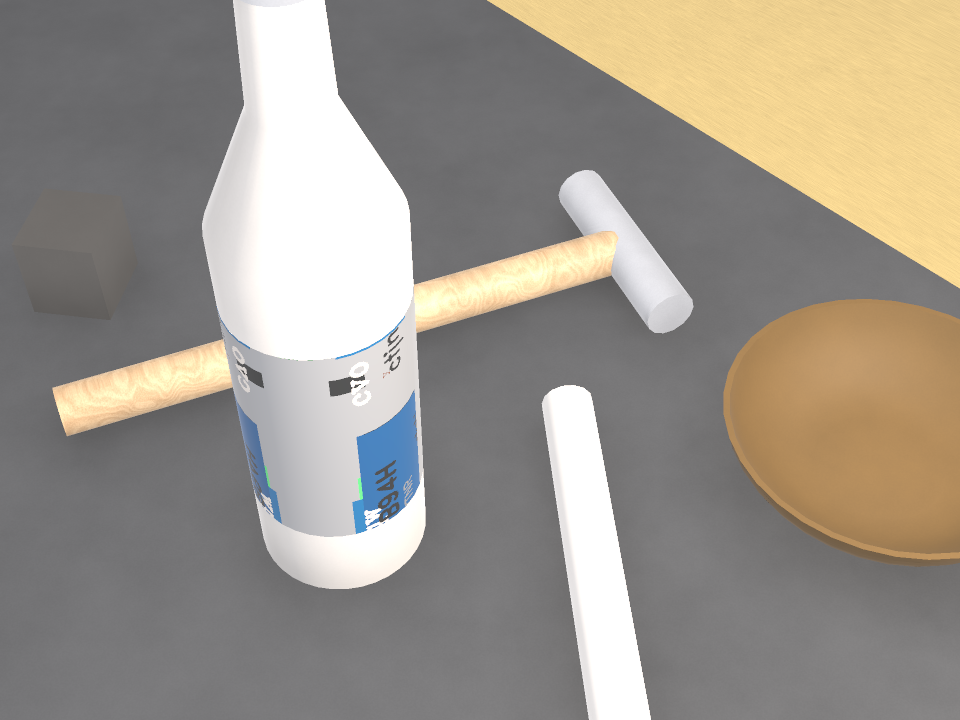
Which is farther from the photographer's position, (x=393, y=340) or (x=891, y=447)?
(x=891, y=447)

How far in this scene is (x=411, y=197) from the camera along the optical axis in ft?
2.601

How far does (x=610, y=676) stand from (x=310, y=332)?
0.189 meters

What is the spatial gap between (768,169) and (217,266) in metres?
1.468

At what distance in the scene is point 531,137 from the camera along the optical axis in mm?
831

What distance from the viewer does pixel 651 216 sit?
0.781 meters

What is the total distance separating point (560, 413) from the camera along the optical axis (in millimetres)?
647

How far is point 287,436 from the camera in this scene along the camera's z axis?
53.3 cm

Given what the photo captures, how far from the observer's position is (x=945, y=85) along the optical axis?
198.1 cm

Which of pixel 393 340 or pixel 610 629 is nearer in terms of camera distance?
pixel 393 340

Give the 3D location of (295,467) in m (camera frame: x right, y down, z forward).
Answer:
(-0.074, 0.043, 0.546)

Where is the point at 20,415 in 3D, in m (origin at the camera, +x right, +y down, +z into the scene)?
(-0.230, 0.028, 0.678)

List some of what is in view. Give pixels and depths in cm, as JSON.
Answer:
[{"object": "hammer", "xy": [434, 307], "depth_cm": 70.1}]

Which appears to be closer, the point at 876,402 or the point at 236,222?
the point at 236,222

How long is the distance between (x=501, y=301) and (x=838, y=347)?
17.4 cm

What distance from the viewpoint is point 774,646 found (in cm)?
58.7

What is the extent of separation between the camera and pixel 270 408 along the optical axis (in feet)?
1.719

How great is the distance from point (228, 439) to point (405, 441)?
14.1cm
